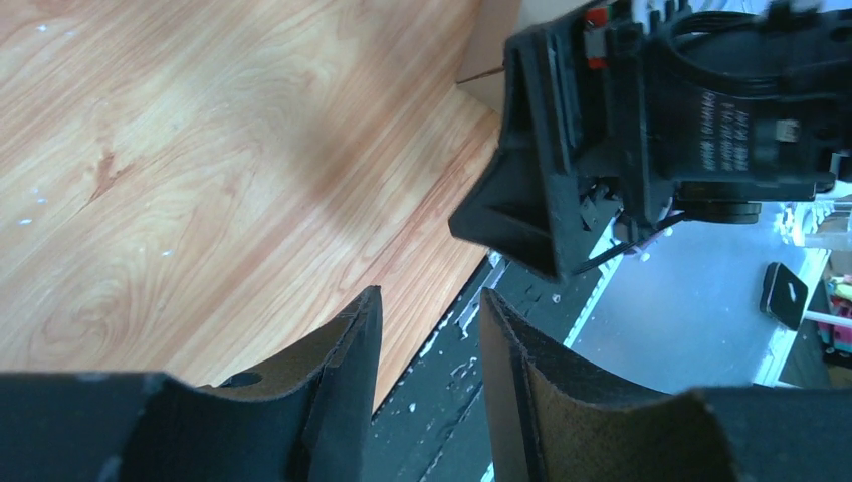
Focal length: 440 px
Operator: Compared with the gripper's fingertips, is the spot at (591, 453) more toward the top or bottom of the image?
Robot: bottom
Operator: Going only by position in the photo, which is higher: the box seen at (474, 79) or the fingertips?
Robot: the box seen at (474, 79)
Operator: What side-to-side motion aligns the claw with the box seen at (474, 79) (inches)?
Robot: right 1.1 inches
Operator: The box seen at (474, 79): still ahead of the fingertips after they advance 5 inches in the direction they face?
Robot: yes
